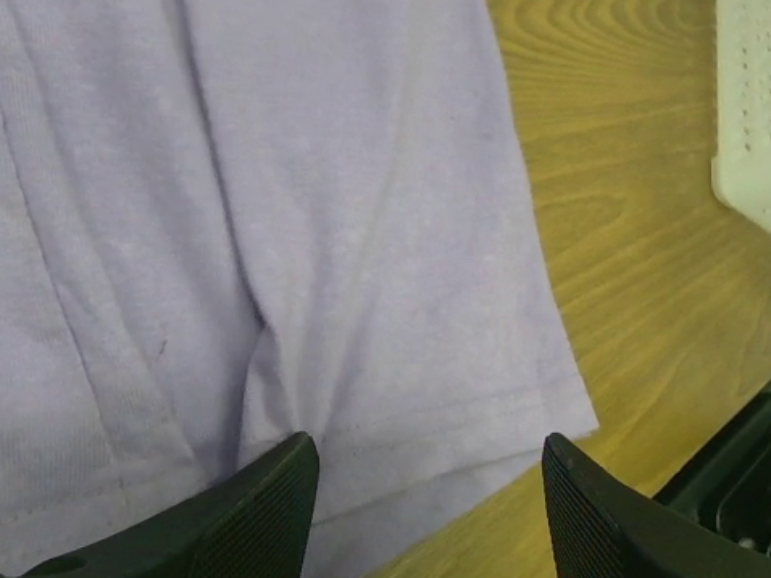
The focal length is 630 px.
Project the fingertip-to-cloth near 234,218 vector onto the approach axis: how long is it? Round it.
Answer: 4 cm
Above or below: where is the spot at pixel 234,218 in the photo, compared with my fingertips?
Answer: above
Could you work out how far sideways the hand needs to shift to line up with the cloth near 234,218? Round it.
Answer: 5 cm to the left
